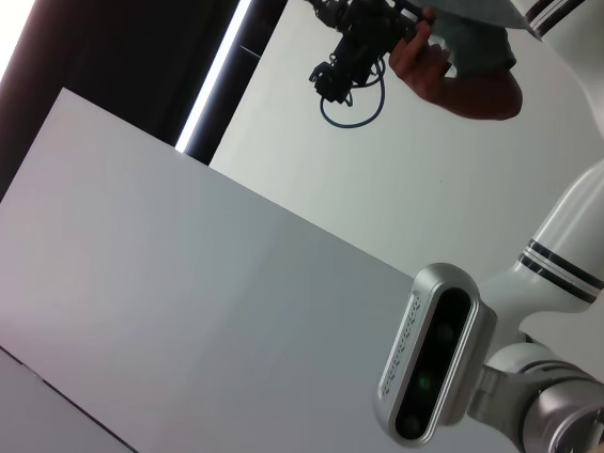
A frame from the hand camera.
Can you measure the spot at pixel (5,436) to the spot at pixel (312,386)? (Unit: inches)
15.8 in
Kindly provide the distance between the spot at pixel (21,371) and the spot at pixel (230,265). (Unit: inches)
14.7 in
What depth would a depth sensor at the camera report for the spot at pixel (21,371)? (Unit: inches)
39.3 in
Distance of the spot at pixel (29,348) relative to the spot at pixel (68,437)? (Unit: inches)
7.1 in
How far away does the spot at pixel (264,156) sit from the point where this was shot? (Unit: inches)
119.5 in
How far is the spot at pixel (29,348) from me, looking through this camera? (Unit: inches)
39.7 in
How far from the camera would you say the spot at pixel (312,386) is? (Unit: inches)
34.1 in
